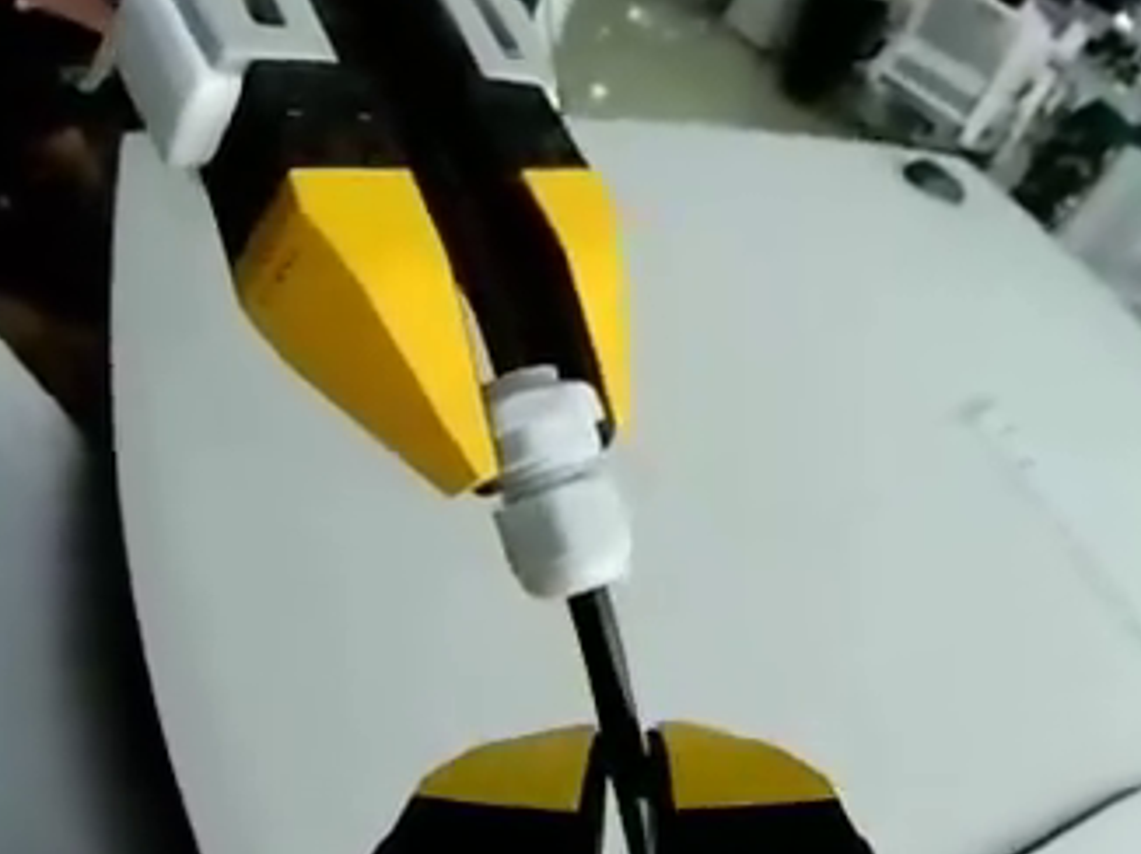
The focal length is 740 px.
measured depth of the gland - 4.1 in
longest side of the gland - 1.3 in
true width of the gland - 0.7 in
